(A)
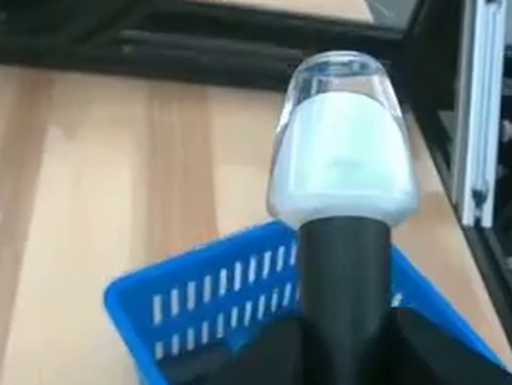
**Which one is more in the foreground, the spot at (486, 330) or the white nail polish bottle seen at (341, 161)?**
the white nail polish bottle seen at (341, 161)

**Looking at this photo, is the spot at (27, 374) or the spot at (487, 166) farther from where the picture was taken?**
the spot at (487, 166)

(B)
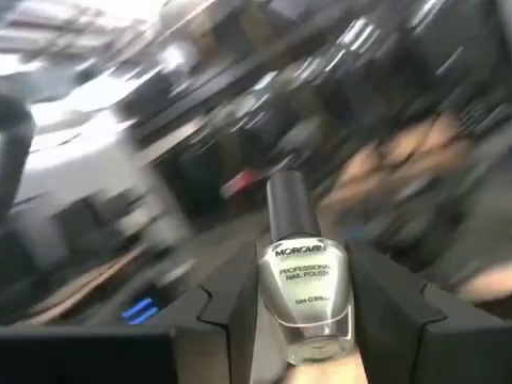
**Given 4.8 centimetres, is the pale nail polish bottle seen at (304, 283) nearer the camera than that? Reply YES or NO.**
NO

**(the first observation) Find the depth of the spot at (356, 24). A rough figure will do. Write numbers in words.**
forty-six centimetres

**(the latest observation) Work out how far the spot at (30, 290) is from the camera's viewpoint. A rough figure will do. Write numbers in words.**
three hundred fourteen centimetres

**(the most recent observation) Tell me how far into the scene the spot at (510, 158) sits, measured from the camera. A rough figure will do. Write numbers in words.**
two hundred nine centimetres

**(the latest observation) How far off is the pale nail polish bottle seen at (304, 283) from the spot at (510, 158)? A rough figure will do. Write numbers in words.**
two hundred fifty-eight centimetres

